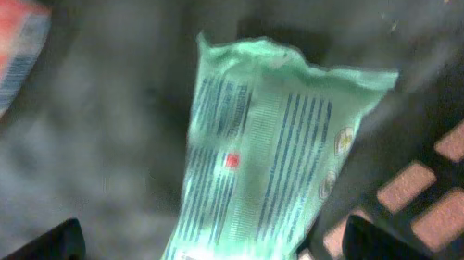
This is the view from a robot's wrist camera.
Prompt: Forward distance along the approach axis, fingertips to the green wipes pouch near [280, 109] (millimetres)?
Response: 51 mm.

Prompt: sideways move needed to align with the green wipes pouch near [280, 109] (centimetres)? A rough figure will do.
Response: Right: 3 cm.

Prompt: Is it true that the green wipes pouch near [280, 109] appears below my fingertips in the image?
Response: No.

